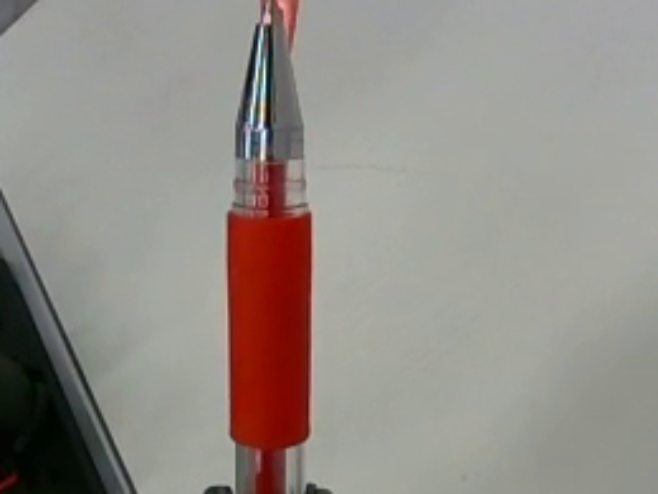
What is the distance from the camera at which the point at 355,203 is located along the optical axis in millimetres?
443

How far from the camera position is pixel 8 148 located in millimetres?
573

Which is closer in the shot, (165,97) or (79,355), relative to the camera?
(79,355)

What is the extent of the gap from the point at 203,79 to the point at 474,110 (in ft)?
0.511

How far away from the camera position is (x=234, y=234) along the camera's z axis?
119 millimetres

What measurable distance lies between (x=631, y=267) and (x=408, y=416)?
10.0cm

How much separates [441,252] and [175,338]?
0.130 meters

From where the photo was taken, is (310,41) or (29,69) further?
(29,69)

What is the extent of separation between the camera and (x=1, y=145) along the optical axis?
1.897 feet

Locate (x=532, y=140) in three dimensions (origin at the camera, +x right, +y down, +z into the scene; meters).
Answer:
(0.083, -0.042, 0.417)

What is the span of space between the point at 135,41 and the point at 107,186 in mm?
91

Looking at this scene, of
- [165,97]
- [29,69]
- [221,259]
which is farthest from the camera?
[29,69]

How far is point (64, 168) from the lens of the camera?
54.3 cm

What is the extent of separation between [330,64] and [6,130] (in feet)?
0.691

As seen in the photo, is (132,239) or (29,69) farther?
(29,69)

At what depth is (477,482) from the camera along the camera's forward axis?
36.0 cm

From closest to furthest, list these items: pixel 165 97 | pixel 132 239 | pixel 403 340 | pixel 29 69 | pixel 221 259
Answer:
pixel 403 340, pixel 221 259, pixel 132 239, pixel 165 97, pixel 29 69

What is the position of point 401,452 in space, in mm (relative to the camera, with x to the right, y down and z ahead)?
(28, 79, 378)

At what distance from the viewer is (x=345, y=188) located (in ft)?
1.477

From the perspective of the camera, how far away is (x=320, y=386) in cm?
40.8

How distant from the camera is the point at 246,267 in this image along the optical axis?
117 mm

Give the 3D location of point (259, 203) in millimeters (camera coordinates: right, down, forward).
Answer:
(-8, -5, 116)

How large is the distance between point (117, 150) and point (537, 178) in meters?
0.231
